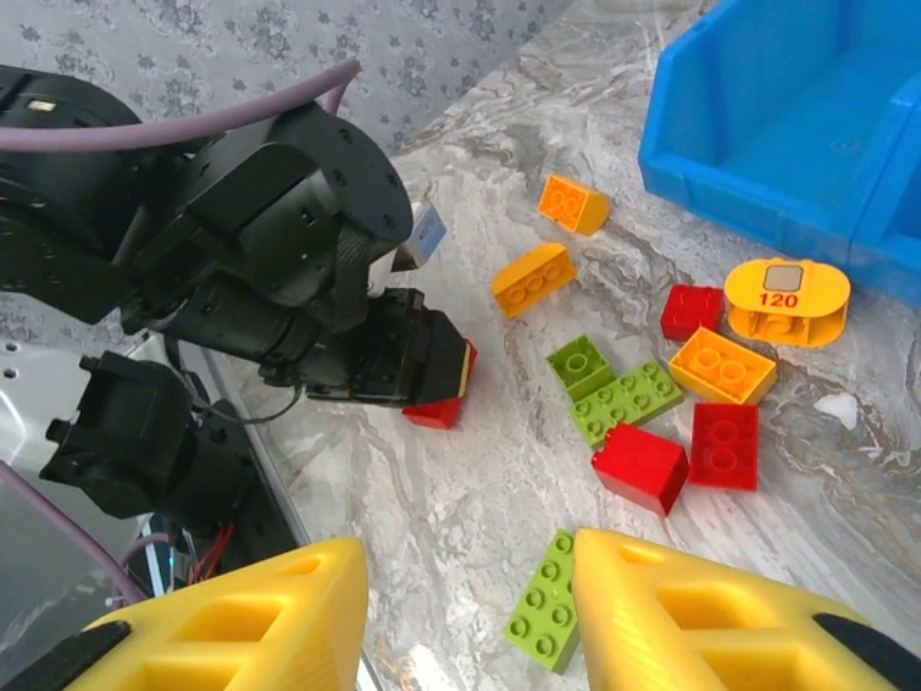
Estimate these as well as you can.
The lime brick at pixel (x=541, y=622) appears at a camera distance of two hundred eighty-four millimetres.
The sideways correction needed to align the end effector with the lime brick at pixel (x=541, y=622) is forty millimetres right.
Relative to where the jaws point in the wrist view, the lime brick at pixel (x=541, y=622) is one hundred seventy-seven millimetres down.
